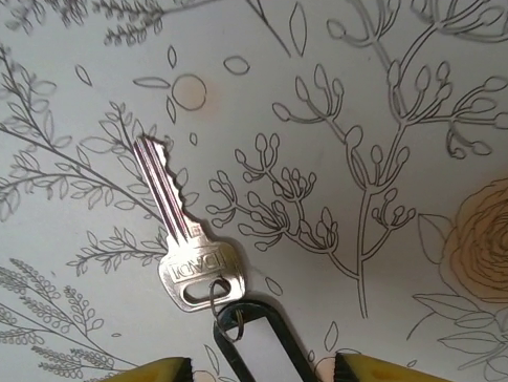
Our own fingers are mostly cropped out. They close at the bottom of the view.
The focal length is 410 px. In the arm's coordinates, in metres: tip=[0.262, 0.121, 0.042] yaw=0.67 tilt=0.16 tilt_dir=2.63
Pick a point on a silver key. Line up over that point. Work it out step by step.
Silver key: pixel (196, 260)
Going straight down, the gripper lands at: (267, 310)
Error right in the picture ≈ -0.021 m
Error up in the picture ≈ 0.015 m
Picture right, in the arm's axes = (cos(yaw), sin(yaw)) = (cos(0.67), sin(0.67)) = (0.784, 0.621)
Picture up, in the arm's axes = (-sin(yaw), cos(yaw)) = (-0.621, 0.784)
Move = error right × picture right + error up × picture up = -0.021 × (0.784, 0.621) + 0.015 × (-0.621, 0.784) = (-0.026, -0.001) m
Target = tip + move = (0.262, 0.121) + (-0.026, -0.001) = (0.236, 0.120) m
Distance to move = √((-0.026)² + (-0.001)²) = 0.026 m
Lined up before the move (within 0.02 m)? 0.026 ≥ 0.02, so no
